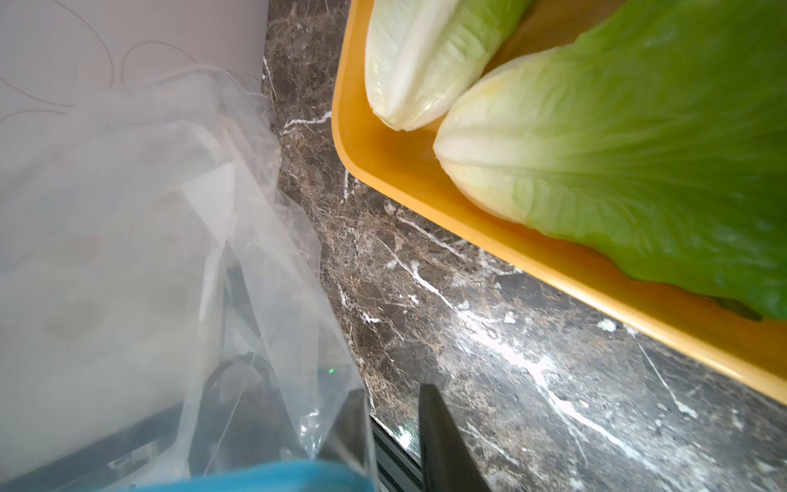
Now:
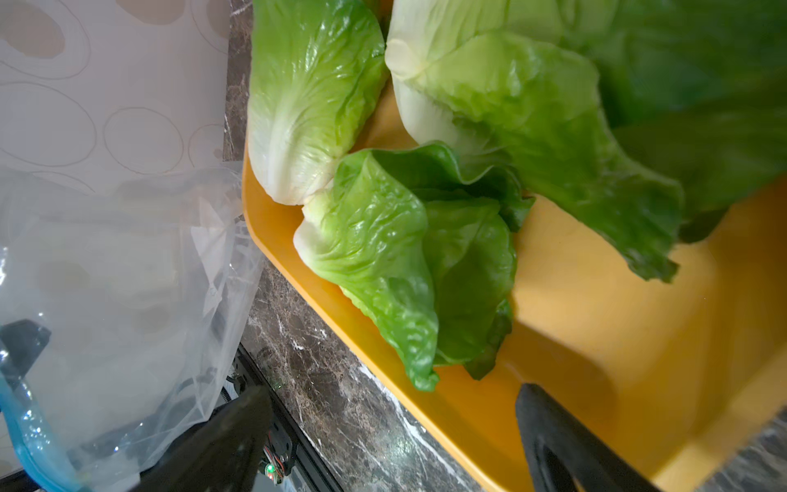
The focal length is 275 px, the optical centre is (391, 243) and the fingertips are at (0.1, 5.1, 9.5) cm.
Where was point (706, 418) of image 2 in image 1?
out of view
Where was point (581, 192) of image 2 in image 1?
out of view
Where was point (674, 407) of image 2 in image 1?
out of view
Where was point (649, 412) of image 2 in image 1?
out of view
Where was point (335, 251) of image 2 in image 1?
[613, 121]
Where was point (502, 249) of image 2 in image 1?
out of view
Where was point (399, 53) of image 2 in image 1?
out of view
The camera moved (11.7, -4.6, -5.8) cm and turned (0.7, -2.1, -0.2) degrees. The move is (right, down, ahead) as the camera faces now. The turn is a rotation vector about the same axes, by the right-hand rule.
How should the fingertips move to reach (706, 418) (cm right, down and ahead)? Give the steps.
Same point in image 1: out of view, so can't triangulate
Depth by eye: about 8.7 cm
Right of the camera: about 10.0 cm
Down from the camera: about 5.1 cm
Offset = (right, down, depth) - fingertips = (10.0, 5.1, 8.7) - (0.1, 5.1, 9.5) = (9.9, 0.0, -0.8) cm
Would the fingertips close on that exact spot? no
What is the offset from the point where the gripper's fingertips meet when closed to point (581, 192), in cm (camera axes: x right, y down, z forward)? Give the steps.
Same point in image 1: out of view, so can't triangulate
Depth by eye: about 9.2 cm
Right of the camera = (x - centre x) * depth / focal length = (581 - 391) * 9.2 / 275 = 6.4 cm
Down from the camera = (y - centre y) * depth / focal length = (192 - 243) * 9.2 / 275 = -1.7 cm
Offset = (right, down, depth) - fingertips = (6.4, -1.7, 9.2) - (0.1, 5.1, 9.5) = (6.3, -6.8, -0.3) cm
Would the fingertips close on that exact spot? no
